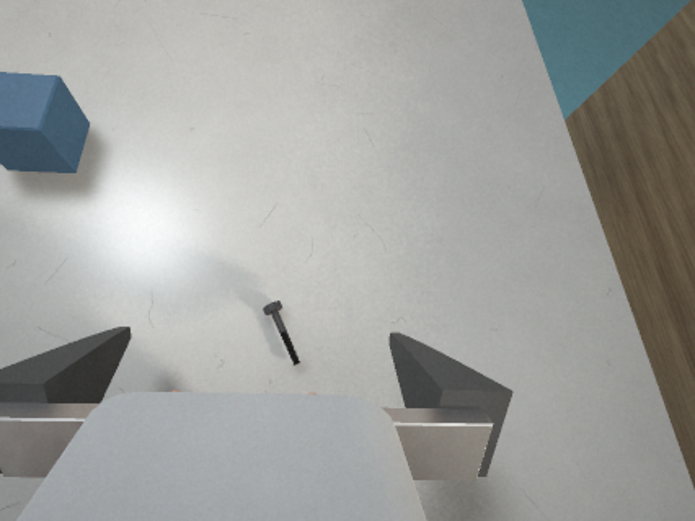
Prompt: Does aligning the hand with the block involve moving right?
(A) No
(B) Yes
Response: A

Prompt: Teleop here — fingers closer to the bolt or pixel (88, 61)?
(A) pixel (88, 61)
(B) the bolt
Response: B

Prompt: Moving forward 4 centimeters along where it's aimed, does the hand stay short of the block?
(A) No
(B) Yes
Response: B

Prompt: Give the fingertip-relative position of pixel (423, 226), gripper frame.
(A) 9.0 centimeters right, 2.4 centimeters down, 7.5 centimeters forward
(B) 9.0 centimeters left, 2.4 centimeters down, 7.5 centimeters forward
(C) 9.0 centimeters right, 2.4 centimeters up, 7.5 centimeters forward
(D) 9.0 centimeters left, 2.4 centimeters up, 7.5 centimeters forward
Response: C

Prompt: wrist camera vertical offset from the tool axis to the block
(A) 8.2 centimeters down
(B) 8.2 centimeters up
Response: B

